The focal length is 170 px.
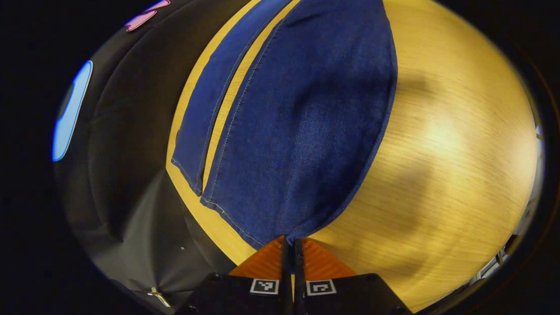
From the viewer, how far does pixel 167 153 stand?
502 millimetres

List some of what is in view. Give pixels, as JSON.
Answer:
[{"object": "wooden table", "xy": [445, 145]}]

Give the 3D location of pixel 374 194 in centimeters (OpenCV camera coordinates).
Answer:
(6.6, 2.9, 9.8)

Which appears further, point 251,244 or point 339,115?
point 251,244

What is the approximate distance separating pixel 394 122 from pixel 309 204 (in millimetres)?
99

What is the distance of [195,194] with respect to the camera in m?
0.30

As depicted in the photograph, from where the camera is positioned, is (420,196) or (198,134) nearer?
(420,196)

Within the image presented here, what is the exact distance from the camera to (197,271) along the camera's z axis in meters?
0.27

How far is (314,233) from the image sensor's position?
0.409 feet

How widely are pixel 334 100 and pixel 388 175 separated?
2.96 inches

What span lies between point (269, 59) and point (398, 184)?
0.20 m

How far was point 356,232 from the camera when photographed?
0.342 feet

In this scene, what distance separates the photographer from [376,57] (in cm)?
8.9

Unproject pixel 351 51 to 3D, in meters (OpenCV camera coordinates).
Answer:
(0.058, -0.105, 0.101)

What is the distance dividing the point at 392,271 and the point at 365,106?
15.4cm

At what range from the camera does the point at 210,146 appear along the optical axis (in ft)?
0.85

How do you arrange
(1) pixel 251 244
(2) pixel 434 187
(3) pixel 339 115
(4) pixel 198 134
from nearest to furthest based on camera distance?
(2) pixel 434 187 → (3) pixel 339 115 → (1) pixel 251 244 → (4) pixel 198 134

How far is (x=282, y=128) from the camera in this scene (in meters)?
0.15
